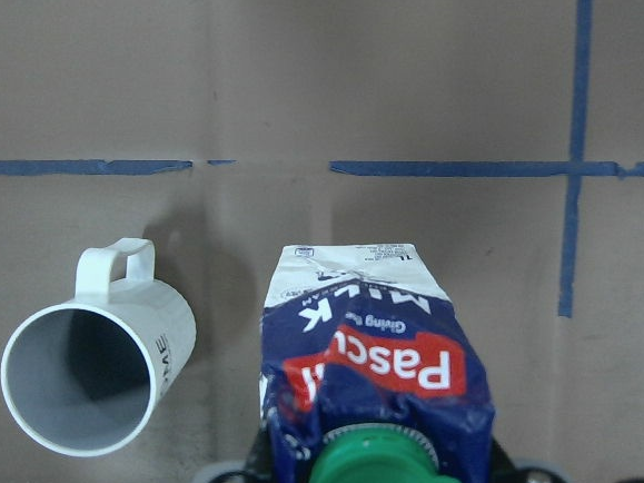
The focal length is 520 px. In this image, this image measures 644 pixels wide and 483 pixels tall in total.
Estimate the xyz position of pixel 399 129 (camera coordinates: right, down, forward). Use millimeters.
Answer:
(52, -75, 345)

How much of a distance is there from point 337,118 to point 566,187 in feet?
0.534

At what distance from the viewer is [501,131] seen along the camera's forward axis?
0.345 meters

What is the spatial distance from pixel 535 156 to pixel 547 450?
215 millimetres

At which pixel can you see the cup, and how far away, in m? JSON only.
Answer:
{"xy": [88, 368], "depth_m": 0.340}

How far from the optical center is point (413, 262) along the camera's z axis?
23.4 cm

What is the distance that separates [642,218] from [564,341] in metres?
0.100

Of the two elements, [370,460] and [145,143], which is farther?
[145,143]

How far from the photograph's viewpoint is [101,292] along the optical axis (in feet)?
0.910

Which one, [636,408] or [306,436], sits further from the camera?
[636,408]

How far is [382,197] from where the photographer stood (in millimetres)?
352

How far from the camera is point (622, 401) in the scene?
0.370 metres

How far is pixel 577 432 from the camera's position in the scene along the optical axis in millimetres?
374

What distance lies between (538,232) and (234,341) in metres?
0.226

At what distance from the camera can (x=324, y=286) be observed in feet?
0.625

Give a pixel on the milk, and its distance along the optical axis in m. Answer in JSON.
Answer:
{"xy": [373, 368], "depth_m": 0.138}

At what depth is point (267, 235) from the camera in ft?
1.169

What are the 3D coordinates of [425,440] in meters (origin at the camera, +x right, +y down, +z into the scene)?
(0.025, 0.049, 0.125)

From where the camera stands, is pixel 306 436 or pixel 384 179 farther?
pixel 384 179
